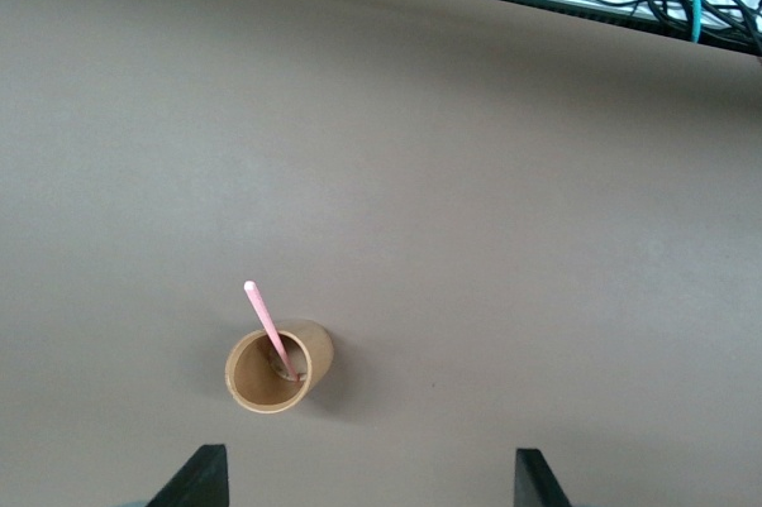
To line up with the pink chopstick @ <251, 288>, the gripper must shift left.
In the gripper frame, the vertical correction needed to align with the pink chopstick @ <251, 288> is 32mm up.
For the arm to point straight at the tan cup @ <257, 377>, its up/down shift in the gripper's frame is 77mm down.
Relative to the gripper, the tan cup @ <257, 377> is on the left.
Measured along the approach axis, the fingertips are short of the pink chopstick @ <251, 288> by 198mm.
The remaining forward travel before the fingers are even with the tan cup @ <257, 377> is 331mm.
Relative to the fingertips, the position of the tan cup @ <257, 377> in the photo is higher.
